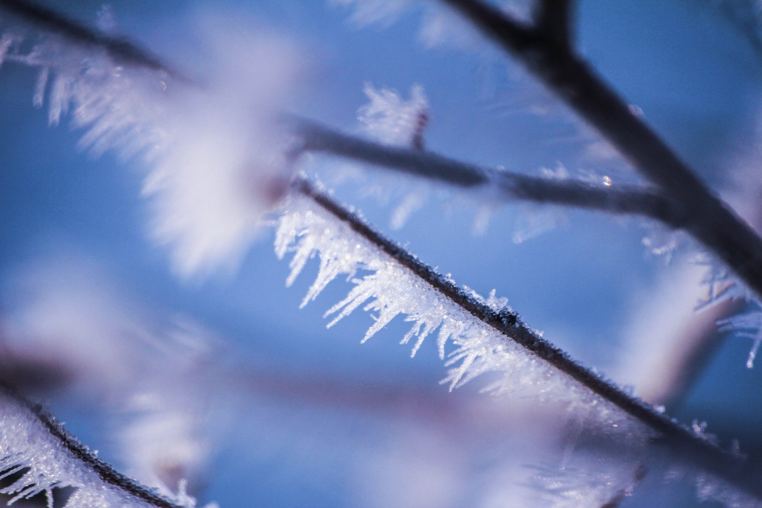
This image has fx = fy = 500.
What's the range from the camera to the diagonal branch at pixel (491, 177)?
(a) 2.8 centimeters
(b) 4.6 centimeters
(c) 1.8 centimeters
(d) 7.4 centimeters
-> d
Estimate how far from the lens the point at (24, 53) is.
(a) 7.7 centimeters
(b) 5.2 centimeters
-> a
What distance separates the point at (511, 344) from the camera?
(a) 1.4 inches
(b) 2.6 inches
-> b
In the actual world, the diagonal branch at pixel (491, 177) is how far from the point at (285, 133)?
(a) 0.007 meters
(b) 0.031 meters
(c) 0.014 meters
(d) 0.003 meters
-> b
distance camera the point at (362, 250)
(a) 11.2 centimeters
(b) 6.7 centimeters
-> b
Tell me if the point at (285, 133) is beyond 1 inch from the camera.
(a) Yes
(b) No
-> a
